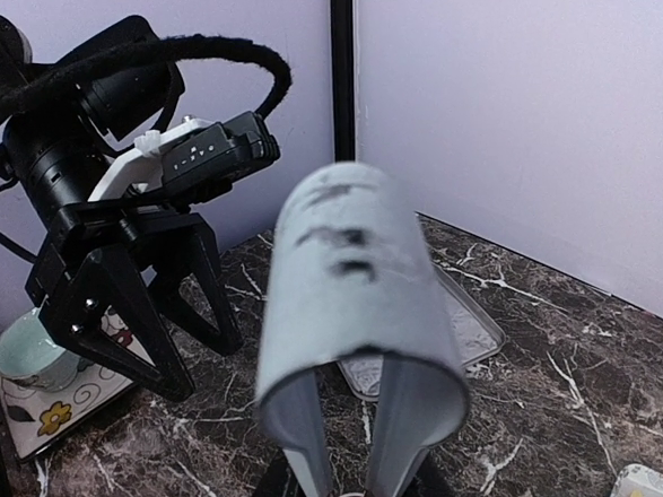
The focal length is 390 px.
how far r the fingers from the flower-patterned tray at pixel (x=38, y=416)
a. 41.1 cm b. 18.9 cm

a

